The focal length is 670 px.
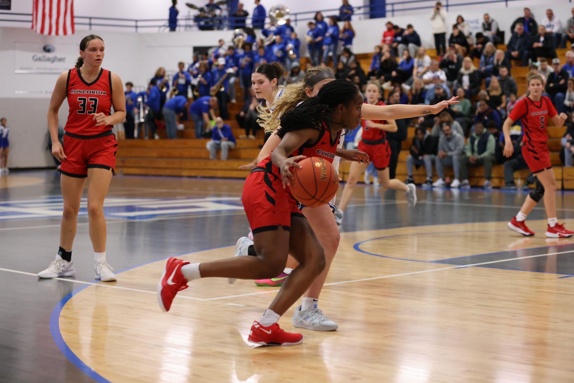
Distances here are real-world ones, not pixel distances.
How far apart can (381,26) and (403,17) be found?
838 millimetres

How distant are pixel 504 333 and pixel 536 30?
54.5ft

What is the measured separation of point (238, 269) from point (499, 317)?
185cm

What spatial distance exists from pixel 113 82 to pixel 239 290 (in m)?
2.19

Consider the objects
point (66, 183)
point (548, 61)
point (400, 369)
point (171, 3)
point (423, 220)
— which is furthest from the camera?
point (171, 3)

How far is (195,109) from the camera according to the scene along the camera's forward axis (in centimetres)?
2173

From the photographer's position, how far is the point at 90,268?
6.33 m

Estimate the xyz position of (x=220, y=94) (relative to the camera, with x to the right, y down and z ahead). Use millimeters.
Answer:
(-2230, -3238, 22375)

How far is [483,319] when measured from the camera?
14.3 feet

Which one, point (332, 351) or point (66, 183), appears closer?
point (332, 351)

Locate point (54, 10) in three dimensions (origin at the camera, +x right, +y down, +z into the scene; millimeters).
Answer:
(-8752, -6812, 25094)

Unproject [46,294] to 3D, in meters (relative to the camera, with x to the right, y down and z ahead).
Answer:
(-1.88, 0.80, 5.19)

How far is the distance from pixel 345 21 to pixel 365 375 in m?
20.6

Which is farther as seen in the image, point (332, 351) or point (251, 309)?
point (251, 309)

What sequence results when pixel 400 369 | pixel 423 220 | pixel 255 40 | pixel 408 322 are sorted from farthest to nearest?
pixel 255 40 → pixel 423 220 → pixel 408 322 → pixel 400 369

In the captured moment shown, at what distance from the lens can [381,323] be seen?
4.29m

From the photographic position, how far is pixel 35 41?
85.4 feet

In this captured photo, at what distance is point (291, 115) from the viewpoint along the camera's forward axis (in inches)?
149

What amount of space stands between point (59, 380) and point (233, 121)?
1976 centimetres

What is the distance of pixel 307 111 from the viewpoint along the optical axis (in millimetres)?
3770

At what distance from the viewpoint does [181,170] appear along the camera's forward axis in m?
21.6

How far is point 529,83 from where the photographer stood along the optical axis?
819 centimetres

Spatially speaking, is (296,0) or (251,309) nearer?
(251,309)
